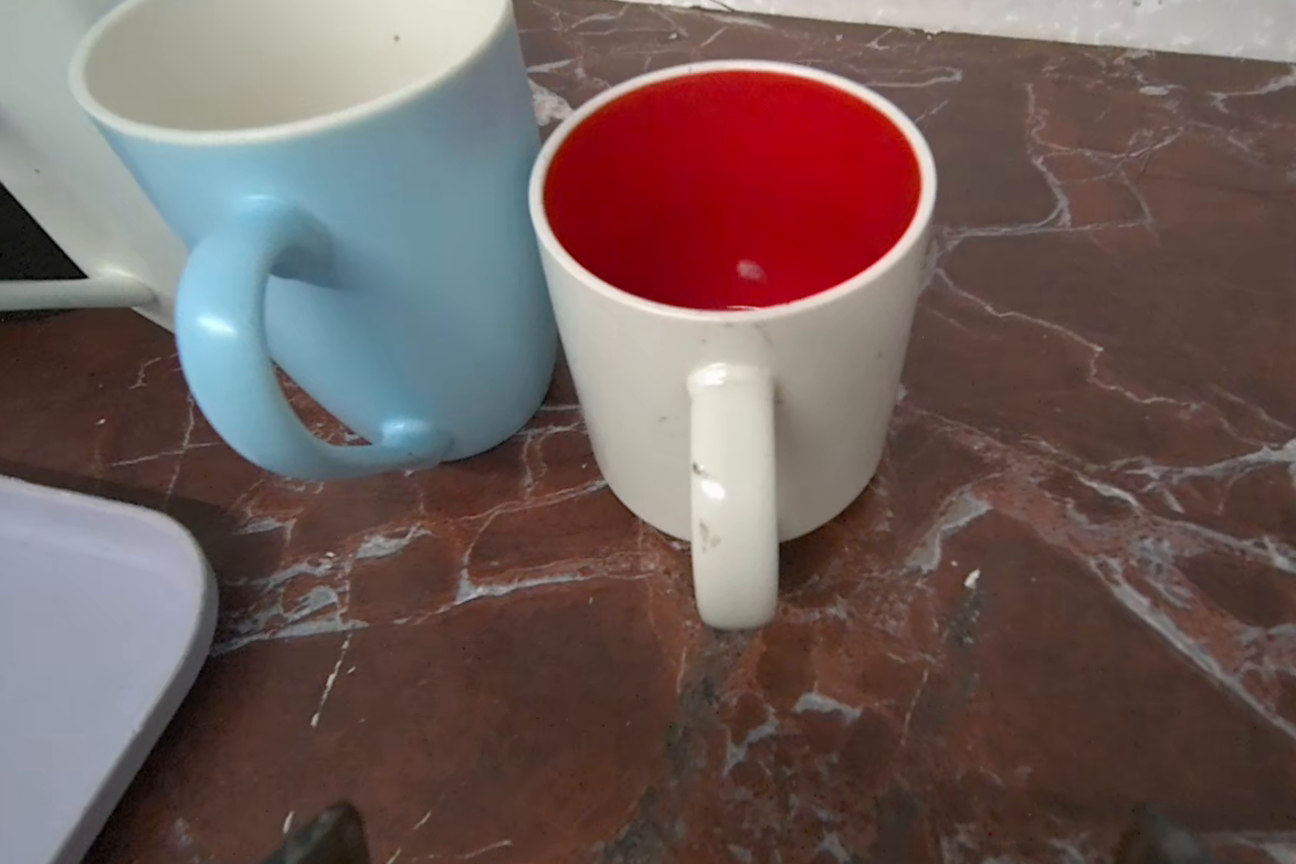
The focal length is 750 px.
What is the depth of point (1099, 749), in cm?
16.3
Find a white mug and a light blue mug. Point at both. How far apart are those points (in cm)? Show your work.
White mug: pixel (733, 189), depth ≈ 19.8 cm
Light blue mug: pixel (306, 87), depth ≈ 18.7 cm
Gap across the image ≈ 10.9 cm
Depth gap = 19.8 - 18.7 = 1.1 cm
Straight-line distance = sqrt(gap across the image^2 + depth gap^2) = sqrt(10.9^2 + 1.1^2) = 11.0 cm
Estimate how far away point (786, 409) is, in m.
0.15
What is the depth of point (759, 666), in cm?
17.6
